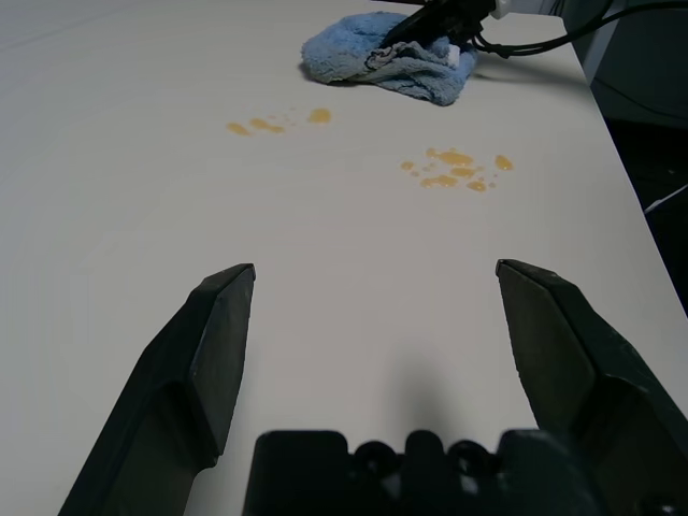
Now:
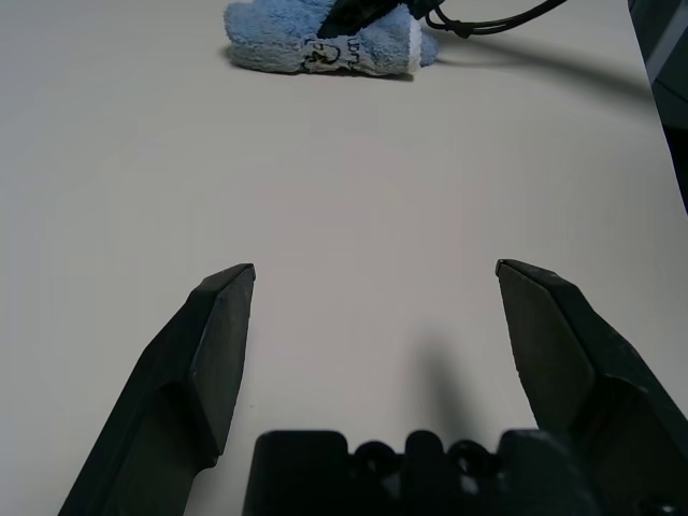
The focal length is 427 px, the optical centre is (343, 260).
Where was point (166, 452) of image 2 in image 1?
on the gripper
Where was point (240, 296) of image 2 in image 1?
on the gripper
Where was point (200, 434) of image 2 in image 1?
on the gripper
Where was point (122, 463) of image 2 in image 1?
on the gripper
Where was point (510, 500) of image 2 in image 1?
on the gripper
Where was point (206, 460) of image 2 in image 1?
on the gripper
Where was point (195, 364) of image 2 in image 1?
on the gripper
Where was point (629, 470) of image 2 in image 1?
on the gripper
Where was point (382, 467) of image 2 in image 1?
on the gripper
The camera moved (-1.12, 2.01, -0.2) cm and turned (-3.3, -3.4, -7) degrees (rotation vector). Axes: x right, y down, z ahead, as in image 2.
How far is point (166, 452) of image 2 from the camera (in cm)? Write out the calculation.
In image 1: it moves with the camera, so can't triangulate
Estimated depth ≈ 7.5 cm
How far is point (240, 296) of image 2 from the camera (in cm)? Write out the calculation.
In image 1: it moves with the camera, so can't triangulate
Estimated depth ≈ 11.1 cm
